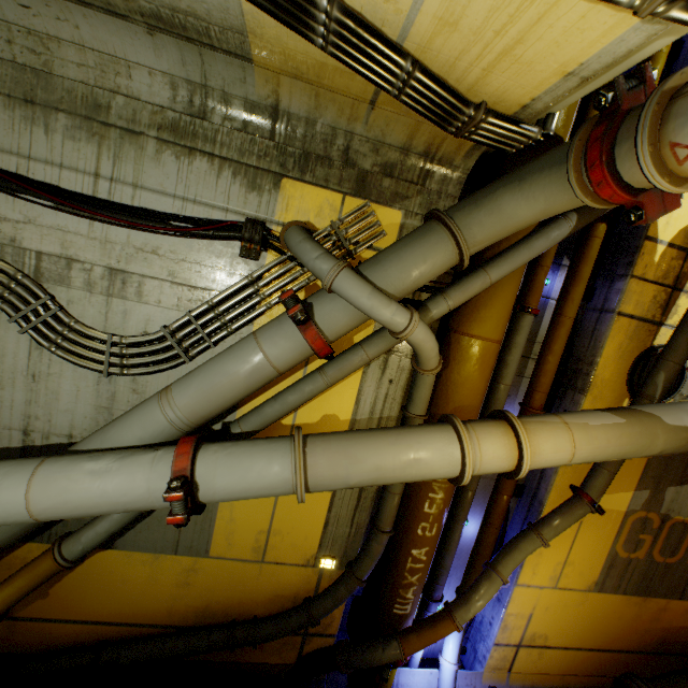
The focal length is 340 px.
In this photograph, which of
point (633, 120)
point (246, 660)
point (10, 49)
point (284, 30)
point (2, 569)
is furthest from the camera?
point (246, 660)

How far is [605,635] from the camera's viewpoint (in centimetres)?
544

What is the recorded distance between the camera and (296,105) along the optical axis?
3.22 m

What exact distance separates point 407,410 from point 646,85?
3.19 meters

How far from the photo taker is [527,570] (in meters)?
4.95

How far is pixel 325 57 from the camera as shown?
258 centimetres

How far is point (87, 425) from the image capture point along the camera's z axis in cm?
371

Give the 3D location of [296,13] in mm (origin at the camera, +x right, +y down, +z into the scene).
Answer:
(-288, -1988, 2068)

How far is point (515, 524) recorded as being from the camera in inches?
204

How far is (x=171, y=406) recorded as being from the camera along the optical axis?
3064 millimetres

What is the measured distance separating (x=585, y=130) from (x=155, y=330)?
4.06 meters

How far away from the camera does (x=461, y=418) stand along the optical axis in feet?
13.1

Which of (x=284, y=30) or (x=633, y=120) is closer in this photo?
(x=633, y=120)

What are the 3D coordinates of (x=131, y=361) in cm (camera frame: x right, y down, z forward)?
(-219, 18, 355)

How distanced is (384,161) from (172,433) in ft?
11.1

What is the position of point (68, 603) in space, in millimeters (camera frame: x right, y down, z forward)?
(-3278, 3087, 4090)

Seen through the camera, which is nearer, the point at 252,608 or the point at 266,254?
the point at 266,254

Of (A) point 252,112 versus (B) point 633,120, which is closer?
(B) point 633,120

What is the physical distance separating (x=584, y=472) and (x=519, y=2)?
520cm

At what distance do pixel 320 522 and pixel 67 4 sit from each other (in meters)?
5.49

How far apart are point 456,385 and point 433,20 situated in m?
3.15

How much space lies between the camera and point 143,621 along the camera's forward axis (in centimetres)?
428

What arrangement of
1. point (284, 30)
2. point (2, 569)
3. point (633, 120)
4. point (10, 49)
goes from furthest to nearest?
1. point (2, 569)
2. point (10, 49)
3. point (284, 30)
4. point (633, 120)
